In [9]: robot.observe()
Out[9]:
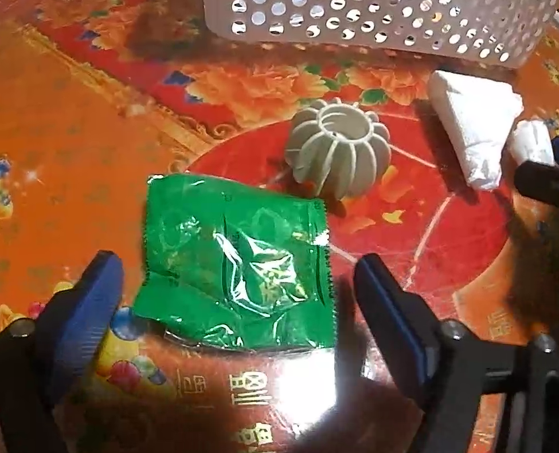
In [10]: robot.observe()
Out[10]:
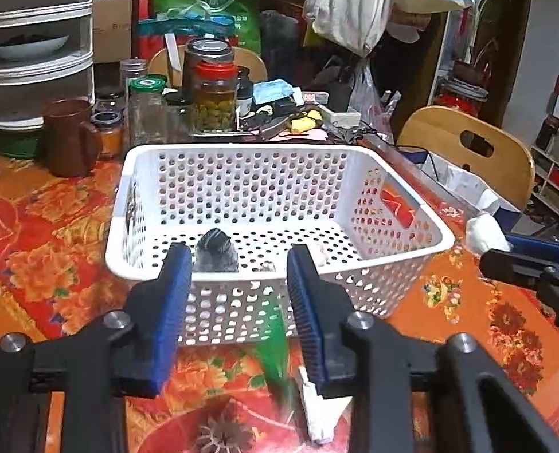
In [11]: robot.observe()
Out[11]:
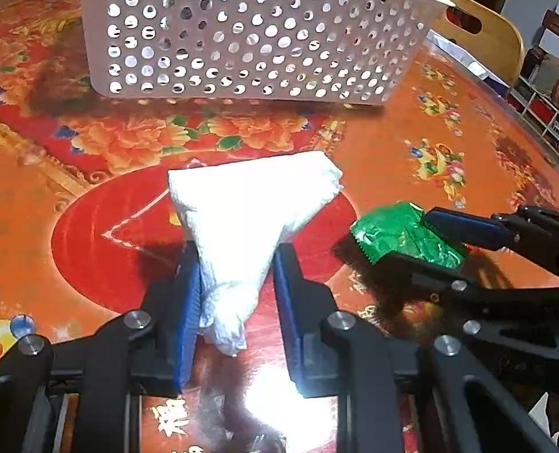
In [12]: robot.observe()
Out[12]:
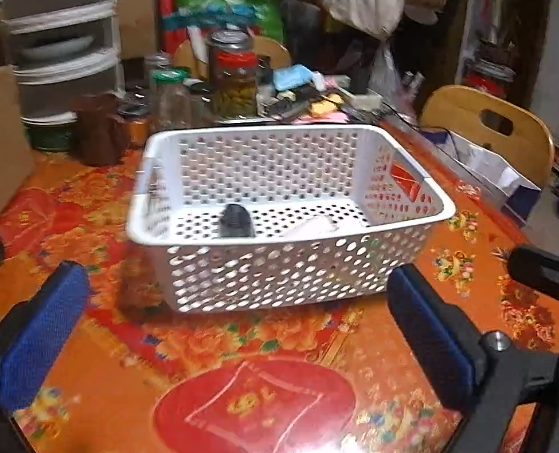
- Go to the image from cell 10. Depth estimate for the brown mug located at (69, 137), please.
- 46.4cm.
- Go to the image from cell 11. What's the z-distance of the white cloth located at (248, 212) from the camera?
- 12.3cm.
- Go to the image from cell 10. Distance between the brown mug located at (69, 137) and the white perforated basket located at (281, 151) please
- 33.2cm.
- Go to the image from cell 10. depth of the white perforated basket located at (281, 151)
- 42.5cm.
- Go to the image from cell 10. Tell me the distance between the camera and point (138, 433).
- 24.6cm.
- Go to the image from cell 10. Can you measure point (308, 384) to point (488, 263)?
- 17.7cm.
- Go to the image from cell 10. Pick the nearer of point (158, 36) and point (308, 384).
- Point (308, 384).
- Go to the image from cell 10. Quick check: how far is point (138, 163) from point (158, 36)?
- 81.0cm.
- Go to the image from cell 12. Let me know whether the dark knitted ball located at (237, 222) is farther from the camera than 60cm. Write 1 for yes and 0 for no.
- 0
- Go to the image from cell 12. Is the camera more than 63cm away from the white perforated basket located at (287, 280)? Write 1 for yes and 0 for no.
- 0
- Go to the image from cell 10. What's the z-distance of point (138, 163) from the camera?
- 36.2cm.
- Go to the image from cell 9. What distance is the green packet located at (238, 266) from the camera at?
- 11.8cm.
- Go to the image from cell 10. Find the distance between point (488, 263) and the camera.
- 19.6cm.
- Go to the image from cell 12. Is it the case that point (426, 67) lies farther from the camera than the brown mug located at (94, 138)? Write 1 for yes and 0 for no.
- 1
